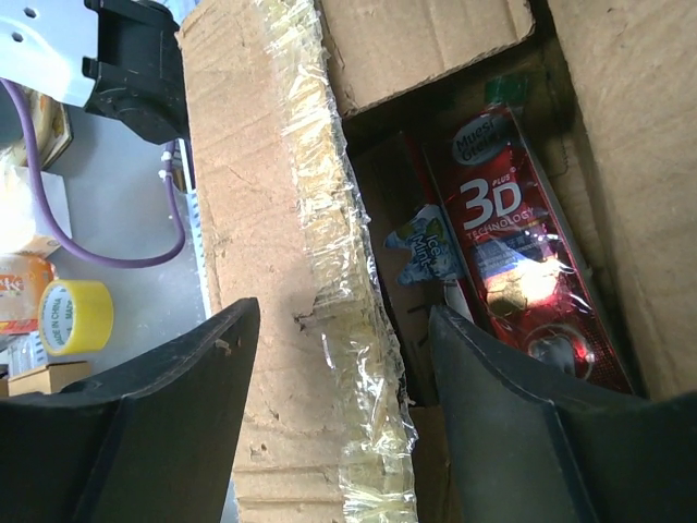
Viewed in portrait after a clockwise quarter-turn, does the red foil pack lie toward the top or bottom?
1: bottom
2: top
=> 1: bottom
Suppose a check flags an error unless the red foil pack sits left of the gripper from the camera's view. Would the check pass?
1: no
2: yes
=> 1: no
